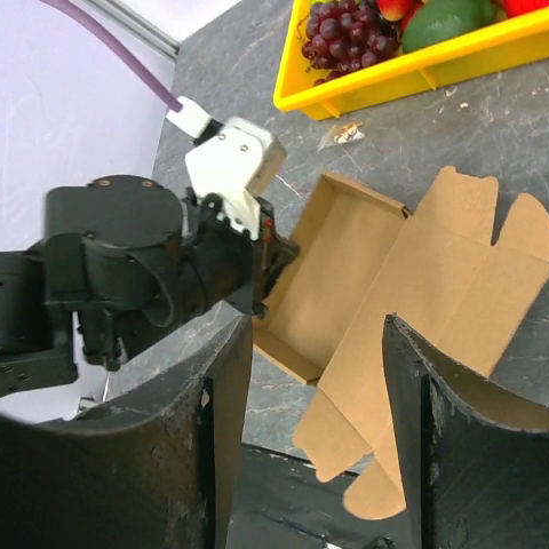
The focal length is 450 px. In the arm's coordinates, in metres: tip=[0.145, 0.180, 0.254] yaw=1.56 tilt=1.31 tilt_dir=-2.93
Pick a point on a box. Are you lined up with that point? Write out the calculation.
Box: at (374, 260)
Spot straight below the gripper: (533, 385)
Offset right in the picture ≈ -0.125 m
Offset up in the picture ≈ 0.131 m
Picture right, in the arm's axes = (cos(yaw), sin(yaw)) = (cos(1.56), sin(1.56)) = (0.011, 1.000)
Picture up, in the arm's axes = (-sin(yaw), cos(yaw)) = (-1.000, 0.011)
Move = offset right * picture right + offset up * picture up = -0.125 * (0.011, 1.000) + 0.131 * (-1.000, 0.011) = (-0.132, -0.124) m
New position = tip + move = (0.145, 0.180) + (-0.132, -0.124) = (0.013, 0.056) m
Length of the move = sqrt((-0.132)^2 + (-0.124)^2) = 0.181 m
Lined up (within 0.02 m)? 0.181 >= 0.02, so no
